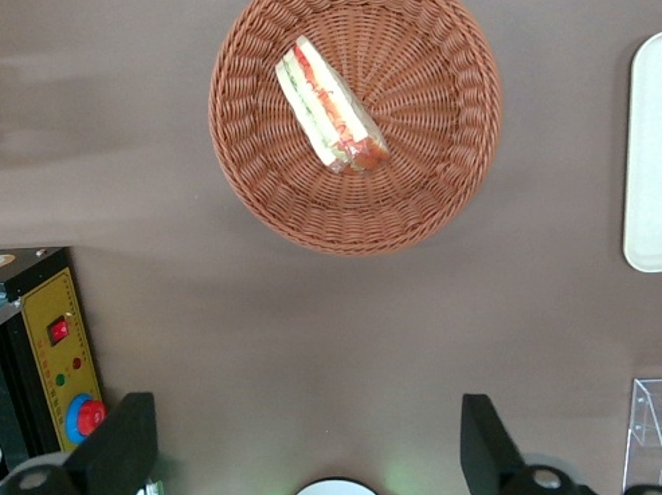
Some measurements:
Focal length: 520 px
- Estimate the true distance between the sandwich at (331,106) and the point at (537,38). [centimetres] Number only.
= 24.2
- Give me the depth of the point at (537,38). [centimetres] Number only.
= 53.1
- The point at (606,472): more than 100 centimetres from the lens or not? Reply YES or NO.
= NO.
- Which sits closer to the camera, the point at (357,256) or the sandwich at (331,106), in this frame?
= sandwich at (331,106)
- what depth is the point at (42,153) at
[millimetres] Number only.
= 620
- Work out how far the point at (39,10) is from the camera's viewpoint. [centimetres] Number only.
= 56.7
